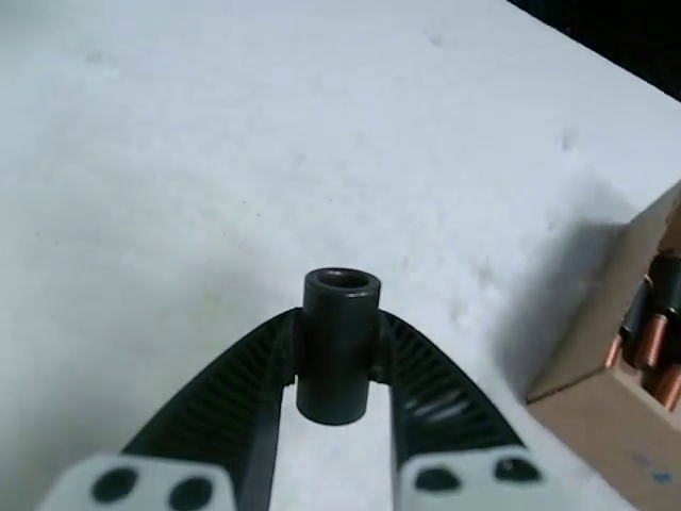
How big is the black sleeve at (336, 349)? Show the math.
Actual size ≈ 4.1 cm
Edge pixels: (332, 425), (342, 269)
Size in the image = √((342 − 332)² + (425 − 269)²) = 156 px
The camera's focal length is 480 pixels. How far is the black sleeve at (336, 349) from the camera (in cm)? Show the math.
Distance from the camera = focal length × actual size / size in the image = 480 × 4.1 / 156 = 12.6 cm
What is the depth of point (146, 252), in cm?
22.3
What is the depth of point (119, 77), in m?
0.282
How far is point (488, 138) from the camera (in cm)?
31.0
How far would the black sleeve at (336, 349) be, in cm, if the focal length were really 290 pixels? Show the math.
Distance from the camera = focal length × actual size / size in the image = 290 × 4.1 / 156 = 7.6 cm
